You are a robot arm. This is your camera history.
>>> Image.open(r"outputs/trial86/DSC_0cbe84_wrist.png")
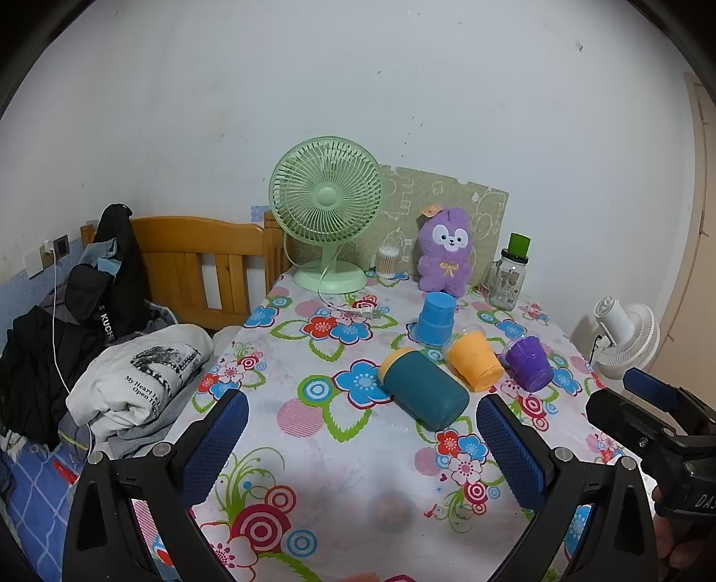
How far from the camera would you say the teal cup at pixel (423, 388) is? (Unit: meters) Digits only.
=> 0.305
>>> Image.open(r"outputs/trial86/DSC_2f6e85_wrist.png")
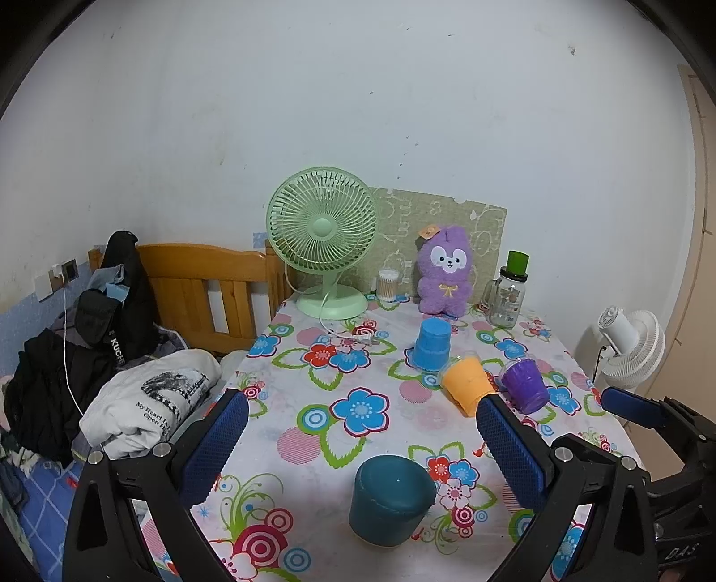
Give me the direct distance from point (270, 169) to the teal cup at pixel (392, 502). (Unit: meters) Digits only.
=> 0.742
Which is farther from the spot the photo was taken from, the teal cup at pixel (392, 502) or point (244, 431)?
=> point (244, 431)
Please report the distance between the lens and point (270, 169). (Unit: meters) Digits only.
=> 0.630
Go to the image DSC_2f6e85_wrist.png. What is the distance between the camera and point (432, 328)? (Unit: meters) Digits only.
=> 0.446
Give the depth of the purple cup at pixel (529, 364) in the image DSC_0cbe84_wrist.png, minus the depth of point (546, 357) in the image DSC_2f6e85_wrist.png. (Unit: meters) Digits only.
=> -0.149
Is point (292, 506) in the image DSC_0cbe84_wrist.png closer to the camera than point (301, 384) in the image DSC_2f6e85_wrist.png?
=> Yes
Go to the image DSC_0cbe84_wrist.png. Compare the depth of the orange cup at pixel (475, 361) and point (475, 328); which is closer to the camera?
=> orange cup at pixel (475, 361)
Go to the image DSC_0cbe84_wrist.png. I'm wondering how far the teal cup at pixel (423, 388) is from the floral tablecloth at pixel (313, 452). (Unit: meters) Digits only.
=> 0.143
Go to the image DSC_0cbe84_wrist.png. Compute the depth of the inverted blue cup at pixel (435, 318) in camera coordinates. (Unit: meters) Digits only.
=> 0.434
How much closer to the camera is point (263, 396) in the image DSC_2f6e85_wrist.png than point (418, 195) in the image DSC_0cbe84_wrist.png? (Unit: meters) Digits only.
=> 0.265
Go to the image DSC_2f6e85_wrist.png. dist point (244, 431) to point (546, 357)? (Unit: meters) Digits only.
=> 0.605
